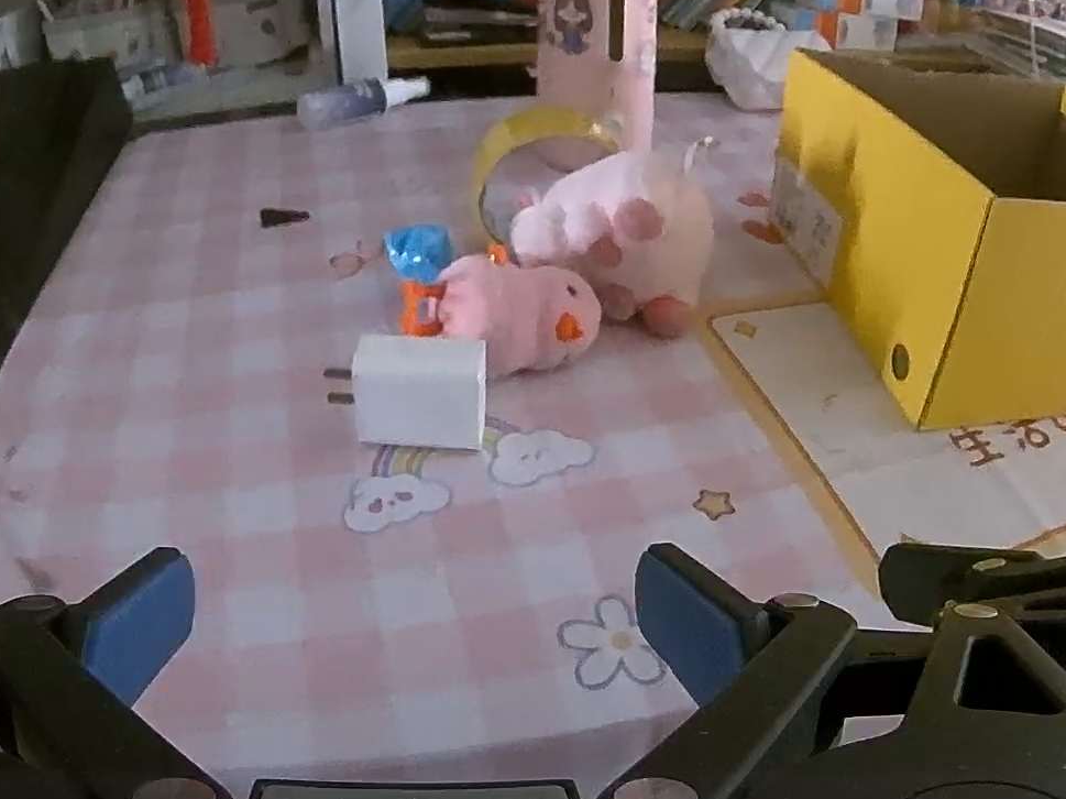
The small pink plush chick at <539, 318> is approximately 4.8 centimetres in width.
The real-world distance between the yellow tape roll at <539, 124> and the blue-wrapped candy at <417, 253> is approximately 10.3 centimetres.
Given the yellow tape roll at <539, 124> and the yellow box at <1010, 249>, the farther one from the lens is the yellow tape roll.
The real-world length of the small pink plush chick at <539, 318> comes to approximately 7.3 centimetres.
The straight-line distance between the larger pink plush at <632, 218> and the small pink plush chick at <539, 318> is 6.2 centimetres.
